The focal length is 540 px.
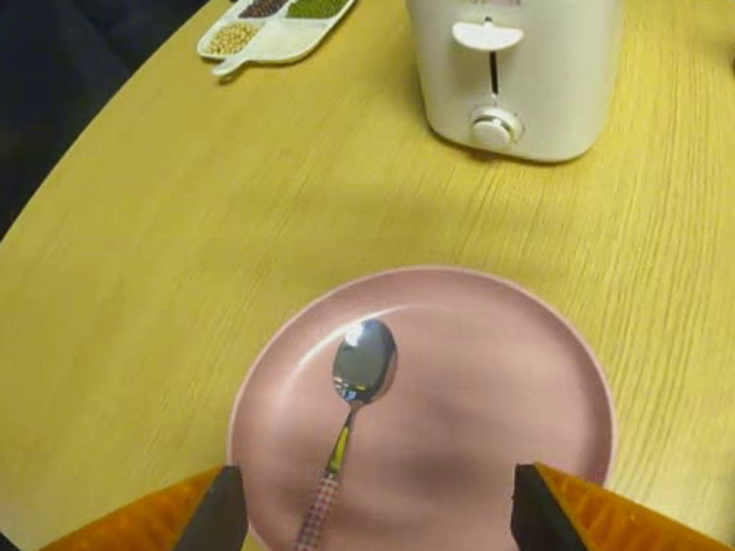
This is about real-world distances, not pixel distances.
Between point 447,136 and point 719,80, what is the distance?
0.837 ft

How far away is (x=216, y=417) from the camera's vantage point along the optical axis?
0.313m

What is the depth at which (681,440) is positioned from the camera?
240 mm

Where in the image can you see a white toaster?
[518,42]

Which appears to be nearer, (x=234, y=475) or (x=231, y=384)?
(x=234, y=475)

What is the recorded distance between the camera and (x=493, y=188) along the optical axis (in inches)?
14.02

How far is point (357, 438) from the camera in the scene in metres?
0.282

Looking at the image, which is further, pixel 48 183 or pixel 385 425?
pixel 48 183

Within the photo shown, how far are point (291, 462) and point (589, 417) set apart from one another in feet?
0.527

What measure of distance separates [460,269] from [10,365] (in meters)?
0.363

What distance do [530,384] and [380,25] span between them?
0.440 metres

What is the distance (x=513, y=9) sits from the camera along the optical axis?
246mm

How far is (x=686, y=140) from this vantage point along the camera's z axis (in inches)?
13.43

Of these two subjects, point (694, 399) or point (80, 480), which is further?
point (80, 480)

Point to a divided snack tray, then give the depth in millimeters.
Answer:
(279, 22), 532 millimeters

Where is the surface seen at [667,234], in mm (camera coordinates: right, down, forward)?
(189, -29, 305)

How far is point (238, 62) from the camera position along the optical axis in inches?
19.72

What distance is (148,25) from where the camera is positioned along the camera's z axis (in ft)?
2.871

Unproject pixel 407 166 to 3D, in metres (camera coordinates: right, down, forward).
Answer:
(0.028, -0.090, 0.385)

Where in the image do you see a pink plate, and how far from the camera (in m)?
(505, 382), 0.278 m

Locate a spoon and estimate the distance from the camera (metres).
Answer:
(340, 433), 0.278 metres
